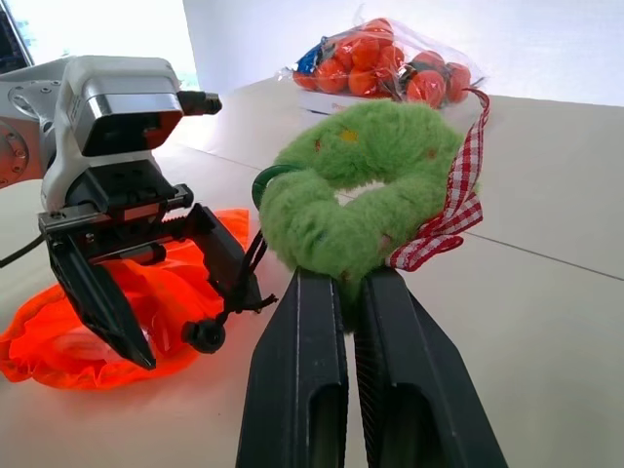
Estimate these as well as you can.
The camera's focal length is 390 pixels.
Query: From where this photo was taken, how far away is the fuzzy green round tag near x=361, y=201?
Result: 3.7 inches
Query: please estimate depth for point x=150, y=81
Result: 6.7 inches
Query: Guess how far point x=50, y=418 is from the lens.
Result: 8.9 inches
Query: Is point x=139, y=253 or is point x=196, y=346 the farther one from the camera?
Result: point x=139, y=253
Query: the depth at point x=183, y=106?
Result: 7.7 inches
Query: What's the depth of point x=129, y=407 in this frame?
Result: 8.9 inches
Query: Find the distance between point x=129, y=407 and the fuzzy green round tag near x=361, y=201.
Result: 8.1 inches
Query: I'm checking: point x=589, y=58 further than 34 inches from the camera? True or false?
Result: false
